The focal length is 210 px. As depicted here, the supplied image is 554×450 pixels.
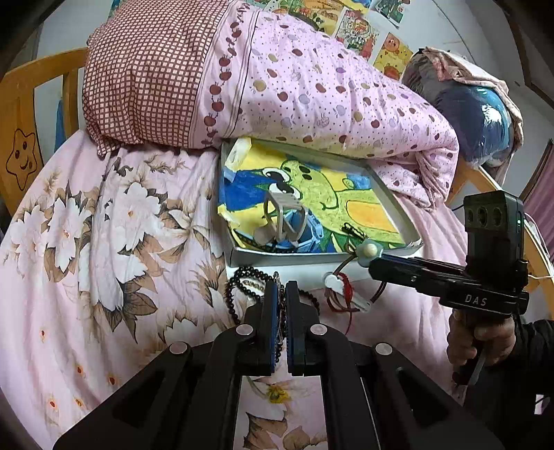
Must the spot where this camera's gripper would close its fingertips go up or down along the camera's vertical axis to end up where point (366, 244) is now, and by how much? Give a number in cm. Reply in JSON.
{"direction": "up", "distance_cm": 2.6}

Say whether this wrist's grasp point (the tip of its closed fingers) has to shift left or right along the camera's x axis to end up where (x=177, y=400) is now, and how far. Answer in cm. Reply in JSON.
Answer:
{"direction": "left", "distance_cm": 3.0}

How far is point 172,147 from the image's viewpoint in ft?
1.082

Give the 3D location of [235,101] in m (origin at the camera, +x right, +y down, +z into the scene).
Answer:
(-0.061, -0.190, 0.258)

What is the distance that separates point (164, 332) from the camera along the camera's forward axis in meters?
0.152

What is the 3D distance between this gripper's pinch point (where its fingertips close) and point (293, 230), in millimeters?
95

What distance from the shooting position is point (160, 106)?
0.237 metres

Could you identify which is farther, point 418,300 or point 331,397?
point 418,300

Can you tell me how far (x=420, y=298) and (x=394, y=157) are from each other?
1.238 ft

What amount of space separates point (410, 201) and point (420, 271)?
428 millimetres

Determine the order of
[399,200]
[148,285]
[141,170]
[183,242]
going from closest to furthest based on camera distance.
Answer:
[148,285] < [183,242] < [141,170] < [399,200]

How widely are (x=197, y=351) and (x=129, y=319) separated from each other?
0.128m

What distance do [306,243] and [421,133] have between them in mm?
371

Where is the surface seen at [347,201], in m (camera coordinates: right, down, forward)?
(0.133, -0.062, 0.389)

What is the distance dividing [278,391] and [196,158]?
350 millimetres

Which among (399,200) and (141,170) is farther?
(399,200)

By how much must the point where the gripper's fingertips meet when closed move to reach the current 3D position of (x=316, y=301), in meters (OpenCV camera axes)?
(0.044, 0.042, 0.097)

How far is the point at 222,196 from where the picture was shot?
0.759 feet

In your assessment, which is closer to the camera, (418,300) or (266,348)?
(266,348)

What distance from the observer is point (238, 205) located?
0.289m

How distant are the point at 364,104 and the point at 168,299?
1.386 feet

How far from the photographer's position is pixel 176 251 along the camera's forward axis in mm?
211

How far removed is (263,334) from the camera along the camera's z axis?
0.076m

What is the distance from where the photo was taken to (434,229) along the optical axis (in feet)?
1.407

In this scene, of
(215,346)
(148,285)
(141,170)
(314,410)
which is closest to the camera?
(215,346)

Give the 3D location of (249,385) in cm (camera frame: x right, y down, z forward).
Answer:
(-2.5, 13.1, 14.8)

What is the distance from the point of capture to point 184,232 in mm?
232
